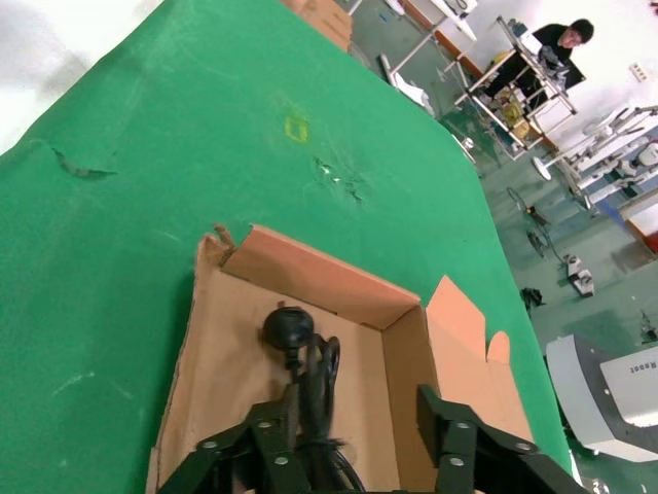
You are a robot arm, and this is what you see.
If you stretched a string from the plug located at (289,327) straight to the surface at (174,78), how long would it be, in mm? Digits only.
271
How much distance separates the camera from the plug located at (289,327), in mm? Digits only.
284
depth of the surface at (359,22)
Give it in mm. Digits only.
3506
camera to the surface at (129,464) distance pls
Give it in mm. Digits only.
212
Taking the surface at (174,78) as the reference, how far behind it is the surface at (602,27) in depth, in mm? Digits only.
3830
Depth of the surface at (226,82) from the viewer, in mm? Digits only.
437
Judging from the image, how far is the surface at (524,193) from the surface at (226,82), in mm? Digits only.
4069
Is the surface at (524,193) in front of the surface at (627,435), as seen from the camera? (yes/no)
no
